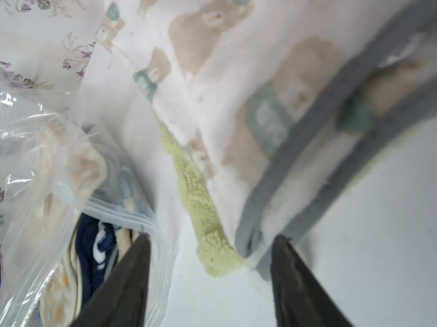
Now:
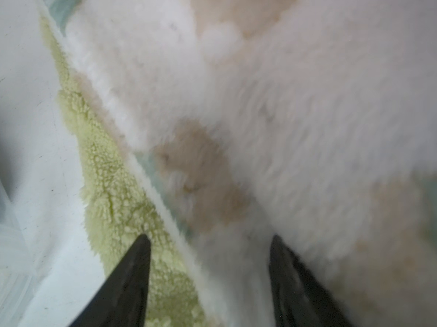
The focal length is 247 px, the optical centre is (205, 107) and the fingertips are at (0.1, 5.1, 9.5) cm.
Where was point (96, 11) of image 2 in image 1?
[161, 90]
